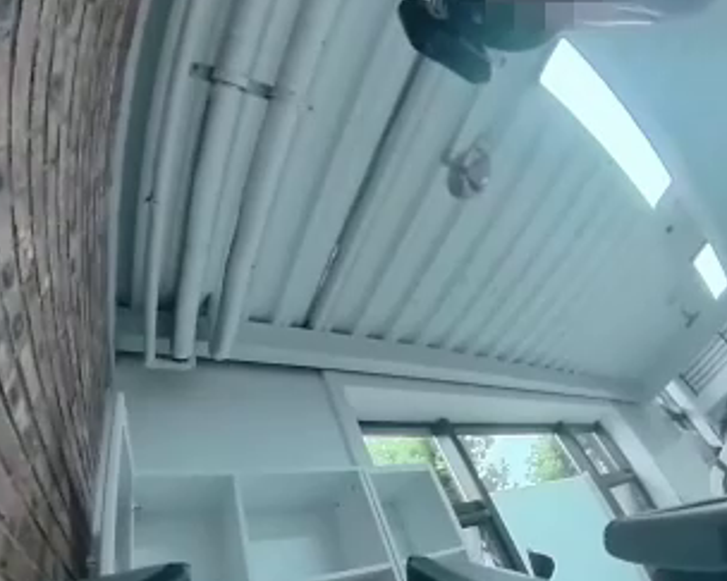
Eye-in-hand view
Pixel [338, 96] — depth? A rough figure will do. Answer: About 1.4 m.
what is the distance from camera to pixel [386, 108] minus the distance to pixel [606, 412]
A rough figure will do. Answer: About -2.2 m.
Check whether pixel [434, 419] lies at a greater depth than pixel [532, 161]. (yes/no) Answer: Yes.
